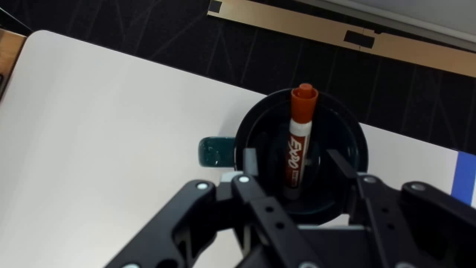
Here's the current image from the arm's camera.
* **the smooth red cap measured width:** 0.017 m.
* **the smooth red cap z-depth:** 0.196 m.
* **the smooth red cap real-world length:** 0.030 m.
